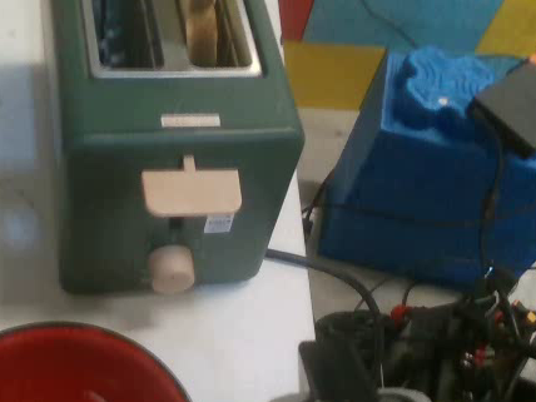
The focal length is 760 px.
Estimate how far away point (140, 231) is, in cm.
44.0
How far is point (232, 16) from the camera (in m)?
0.439
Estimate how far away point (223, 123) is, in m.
0.386
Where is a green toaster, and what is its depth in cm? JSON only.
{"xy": [178, 147], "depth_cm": 38.2}
